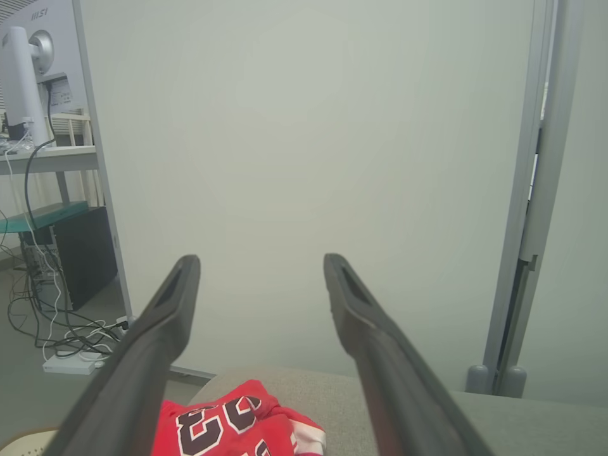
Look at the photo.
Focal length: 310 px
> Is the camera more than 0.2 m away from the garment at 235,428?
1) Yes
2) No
1
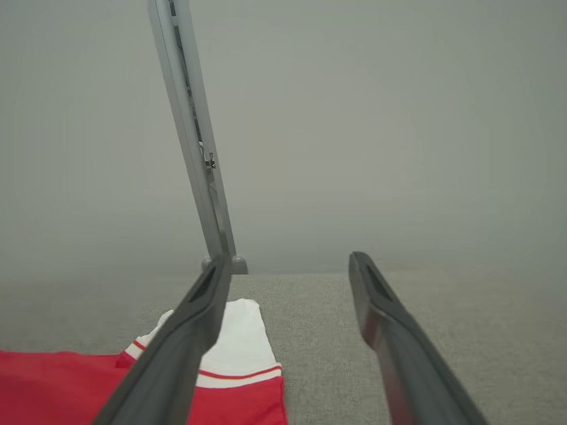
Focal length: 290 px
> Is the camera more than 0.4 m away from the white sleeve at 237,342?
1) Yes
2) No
2
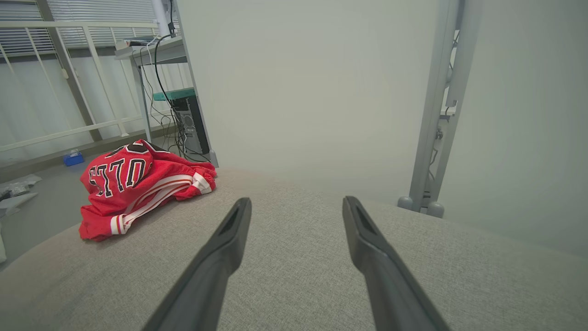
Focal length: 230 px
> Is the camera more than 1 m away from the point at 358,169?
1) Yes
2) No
2
